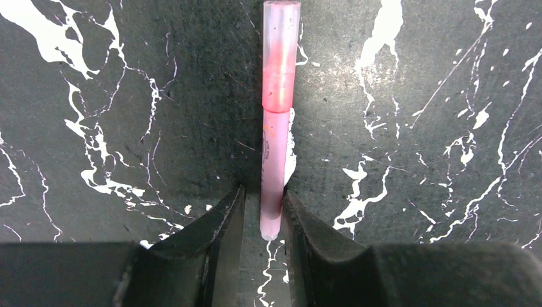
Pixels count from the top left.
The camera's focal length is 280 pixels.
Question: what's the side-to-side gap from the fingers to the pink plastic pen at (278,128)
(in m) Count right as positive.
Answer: +0.007

